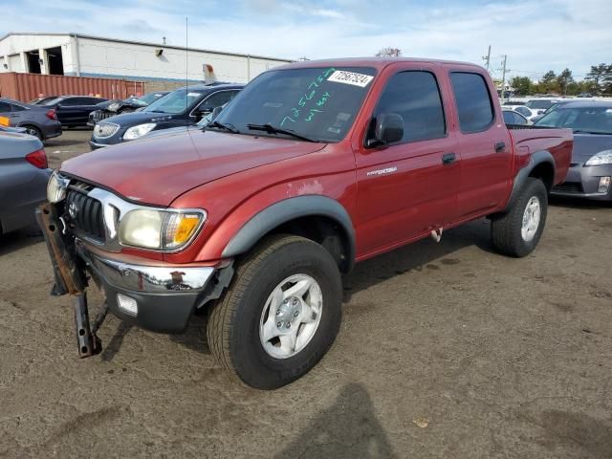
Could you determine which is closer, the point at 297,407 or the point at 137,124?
the point at 297,407

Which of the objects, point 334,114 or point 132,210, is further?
point 334,114

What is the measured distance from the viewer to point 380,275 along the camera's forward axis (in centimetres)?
471

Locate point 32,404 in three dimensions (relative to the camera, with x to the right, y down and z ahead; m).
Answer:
(-1.45, 0.92, 2.71)

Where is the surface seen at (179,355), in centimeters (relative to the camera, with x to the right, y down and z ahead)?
(-80, 79, 324)

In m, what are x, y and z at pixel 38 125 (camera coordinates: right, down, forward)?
(-7.87, -3.05, 15.09)

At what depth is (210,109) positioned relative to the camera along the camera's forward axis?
30.7ft

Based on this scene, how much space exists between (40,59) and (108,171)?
40.4 m

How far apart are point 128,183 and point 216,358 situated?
39.7 inches

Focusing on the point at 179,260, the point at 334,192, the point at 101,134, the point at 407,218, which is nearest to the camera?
the point at 179,260

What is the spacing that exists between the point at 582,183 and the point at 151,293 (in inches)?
280

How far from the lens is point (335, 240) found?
3266 millimetres

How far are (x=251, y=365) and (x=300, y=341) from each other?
41 centimetres

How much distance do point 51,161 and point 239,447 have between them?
11.2 meters

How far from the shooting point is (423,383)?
9.77 ft

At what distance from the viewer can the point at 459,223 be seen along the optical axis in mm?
4363

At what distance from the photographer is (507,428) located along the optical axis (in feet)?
8.51

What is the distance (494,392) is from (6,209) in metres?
4.51

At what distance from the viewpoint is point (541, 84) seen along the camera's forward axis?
79250mm

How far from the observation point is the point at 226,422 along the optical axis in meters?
2.61

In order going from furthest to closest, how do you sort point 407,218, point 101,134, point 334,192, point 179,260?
point 101,134 > point 407,218 > point 334,192 > point 179,260

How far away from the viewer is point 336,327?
3143 mm
